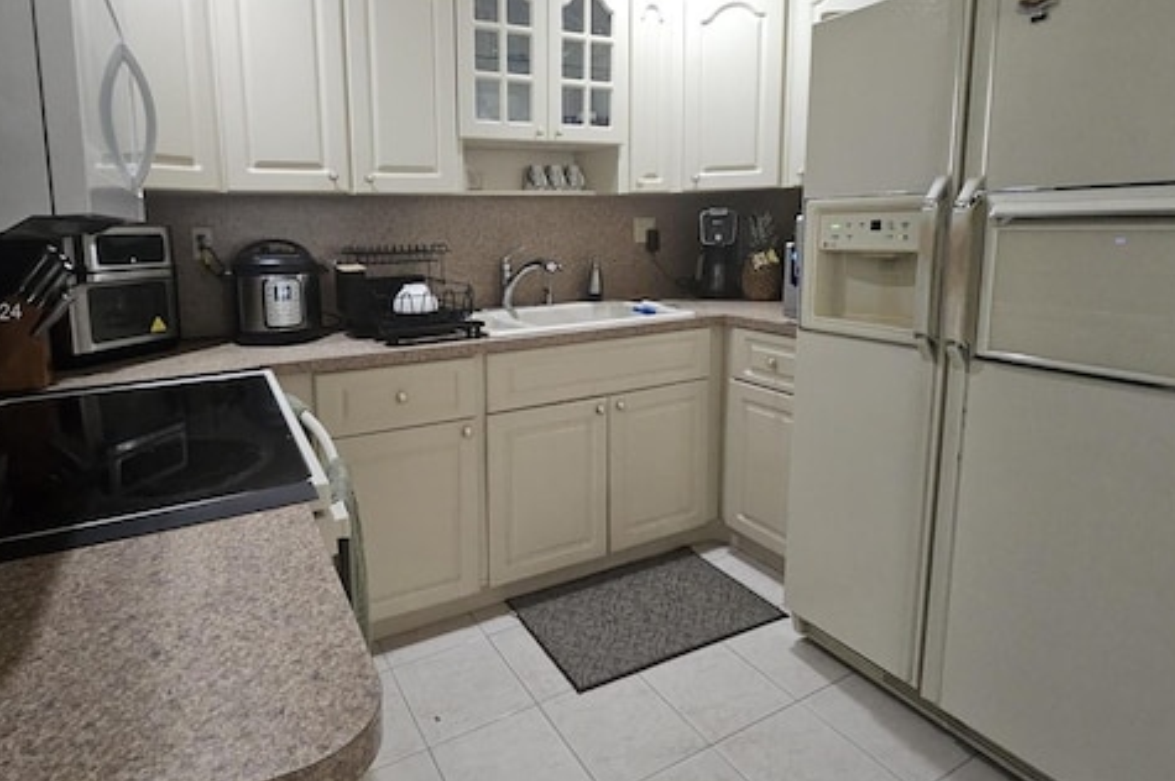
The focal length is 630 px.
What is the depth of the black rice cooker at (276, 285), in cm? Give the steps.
Edge pixels: (276, 238), (276, 344)
Physical size ≈ 30.8 cm
Apparent size = 344 - 238 = 106 px
Distance from the camera = focal length * physical size / apparent size = 630 * 30.8 / 106 = 183.1 cm
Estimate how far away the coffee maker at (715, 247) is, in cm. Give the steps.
Edge pixels: (720, 206), (716, 298)
Physical size ≈ 38.8 cm
Apparent size = sqrt((720 - 716)^2 + (298 - 206)^2) = 92 px
Distance from the camera = focal length * physical size / apparent size = 630 * 38.8 / 92 = 265.7 cm
